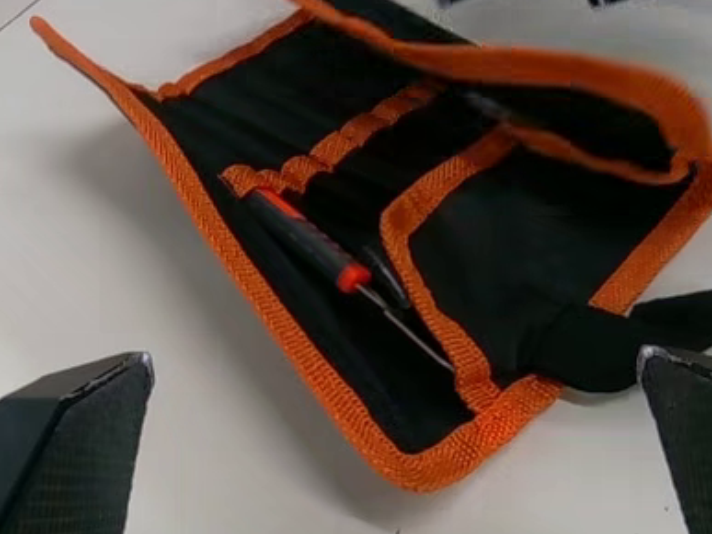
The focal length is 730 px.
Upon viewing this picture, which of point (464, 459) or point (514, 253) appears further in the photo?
point (514, 253)

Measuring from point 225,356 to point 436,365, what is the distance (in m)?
0.06

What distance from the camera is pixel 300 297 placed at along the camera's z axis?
0.18m

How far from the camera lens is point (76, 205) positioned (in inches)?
9.48

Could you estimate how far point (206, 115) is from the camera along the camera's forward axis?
0.813 feet

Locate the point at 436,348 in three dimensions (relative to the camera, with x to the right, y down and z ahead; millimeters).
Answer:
(20, 21, 185)

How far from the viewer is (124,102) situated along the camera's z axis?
8.10 inches

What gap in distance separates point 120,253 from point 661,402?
6.85 inches

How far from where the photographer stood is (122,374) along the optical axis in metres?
0.09

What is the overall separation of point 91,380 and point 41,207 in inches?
7.04

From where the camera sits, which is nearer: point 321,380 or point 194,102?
point 321,380

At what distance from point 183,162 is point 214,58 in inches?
4.23

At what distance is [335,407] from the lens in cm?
16.5

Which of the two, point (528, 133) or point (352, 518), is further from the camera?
point (528, 133)

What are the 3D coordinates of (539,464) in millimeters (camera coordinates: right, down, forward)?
(45, 48, 175)

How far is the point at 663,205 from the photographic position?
0.21 m

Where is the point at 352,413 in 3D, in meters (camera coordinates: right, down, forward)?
(-0.001, 0.033, 0.163)

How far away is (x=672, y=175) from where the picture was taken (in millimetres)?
213

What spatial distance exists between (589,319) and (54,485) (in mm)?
147

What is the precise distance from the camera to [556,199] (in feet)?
0.72

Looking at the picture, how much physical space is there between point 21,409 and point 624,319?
0.509 feet
